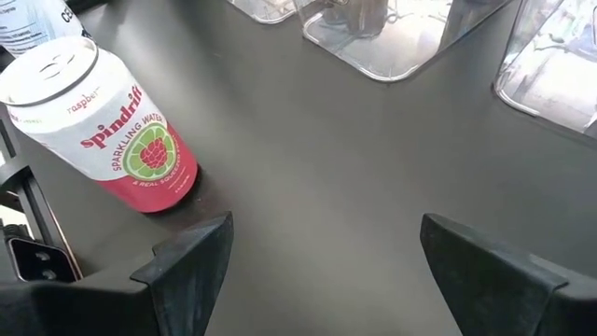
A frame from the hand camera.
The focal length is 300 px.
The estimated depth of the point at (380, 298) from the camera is 19.2 centimeters.
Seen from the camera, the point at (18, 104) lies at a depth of 15.0 centimeters.
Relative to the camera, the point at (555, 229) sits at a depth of 19.5 centimeters.
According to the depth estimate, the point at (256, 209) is 23.9 centimeters from the camera.
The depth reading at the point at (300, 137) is 26.8 centimeters.
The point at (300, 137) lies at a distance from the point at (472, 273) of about 20.2 centimeters.
